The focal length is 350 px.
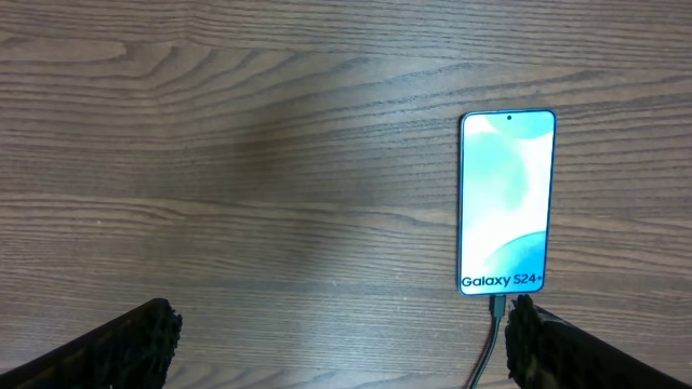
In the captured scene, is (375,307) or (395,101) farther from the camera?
(375,307)

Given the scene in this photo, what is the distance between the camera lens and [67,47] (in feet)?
0.88

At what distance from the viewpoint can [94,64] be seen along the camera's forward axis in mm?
271

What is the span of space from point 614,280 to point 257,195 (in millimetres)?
328

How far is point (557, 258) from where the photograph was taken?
1.019 ft

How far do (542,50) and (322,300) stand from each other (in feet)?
0.90

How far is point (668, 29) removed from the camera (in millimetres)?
270

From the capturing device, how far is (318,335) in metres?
0.32

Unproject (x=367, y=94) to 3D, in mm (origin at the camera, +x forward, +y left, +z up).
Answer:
(278, -16, 80)

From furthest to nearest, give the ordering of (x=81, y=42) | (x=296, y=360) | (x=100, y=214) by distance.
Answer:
(x=296, y=360)
(x=100, y=214)
(x=81, y=42)

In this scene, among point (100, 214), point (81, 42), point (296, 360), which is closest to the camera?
point (81, 42)

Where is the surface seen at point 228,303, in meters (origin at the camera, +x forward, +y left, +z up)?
(0.315, 0.106, -0.097)

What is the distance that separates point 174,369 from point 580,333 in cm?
35.9

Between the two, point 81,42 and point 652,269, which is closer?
point 81,42

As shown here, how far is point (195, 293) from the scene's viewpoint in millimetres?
313

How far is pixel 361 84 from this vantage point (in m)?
0.28

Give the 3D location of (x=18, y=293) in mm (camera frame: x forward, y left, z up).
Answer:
(311, 293, -88)

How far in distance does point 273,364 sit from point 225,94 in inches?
9.70

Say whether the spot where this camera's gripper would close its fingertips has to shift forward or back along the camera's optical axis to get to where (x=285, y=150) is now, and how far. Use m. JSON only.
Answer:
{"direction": "forward", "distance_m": 0.191}

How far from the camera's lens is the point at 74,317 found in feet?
1.04

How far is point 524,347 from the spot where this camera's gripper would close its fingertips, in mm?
47

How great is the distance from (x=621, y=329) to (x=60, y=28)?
1.782 feet

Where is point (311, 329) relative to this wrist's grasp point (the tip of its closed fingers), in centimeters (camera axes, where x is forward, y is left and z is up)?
(22.6, 3.1, -8.9)

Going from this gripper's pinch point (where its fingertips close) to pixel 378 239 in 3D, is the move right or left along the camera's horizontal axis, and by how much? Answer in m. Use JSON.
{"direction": "right", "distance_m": 0.029}

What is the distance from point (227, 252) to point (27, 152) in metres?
0.18

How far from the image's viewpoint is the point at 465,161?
282mm
